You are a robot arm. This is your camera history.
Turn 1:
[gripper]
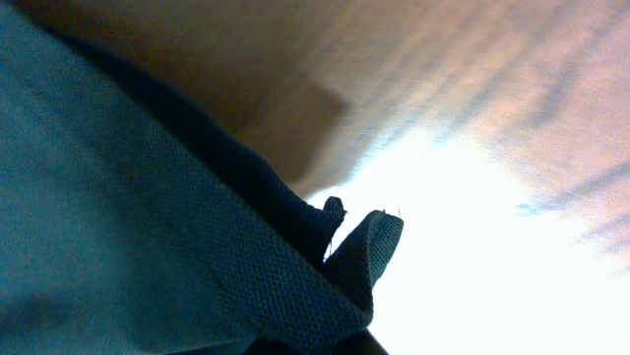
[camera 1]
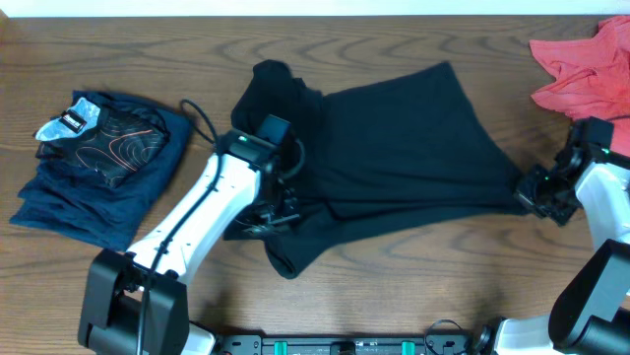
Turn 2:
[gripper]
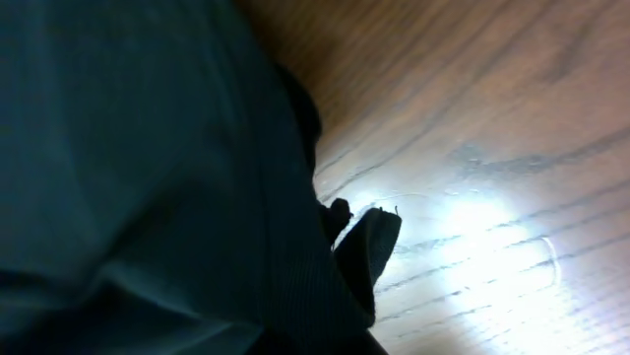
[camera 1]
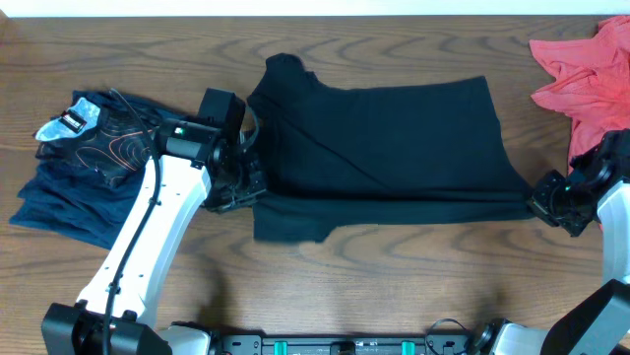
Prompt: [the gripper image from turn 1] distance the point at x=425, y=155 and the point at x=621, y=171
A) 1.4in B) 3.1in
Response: B

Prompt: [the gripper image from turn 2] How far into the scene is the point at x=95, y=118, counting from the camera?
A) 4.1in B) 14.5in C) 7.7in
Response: C

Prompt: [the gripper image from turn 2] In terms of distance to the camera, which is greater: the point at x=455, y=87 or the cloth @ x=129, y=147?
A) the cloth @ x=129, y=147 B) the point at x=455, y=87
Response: A

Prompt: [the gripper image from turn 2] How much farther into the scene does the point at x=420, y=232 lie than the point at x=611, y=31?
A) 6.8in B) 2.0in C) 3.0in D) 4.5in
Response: B

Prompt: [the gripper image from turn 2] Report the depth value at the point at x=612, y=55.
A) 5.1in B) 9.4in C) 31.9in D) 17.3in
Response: A

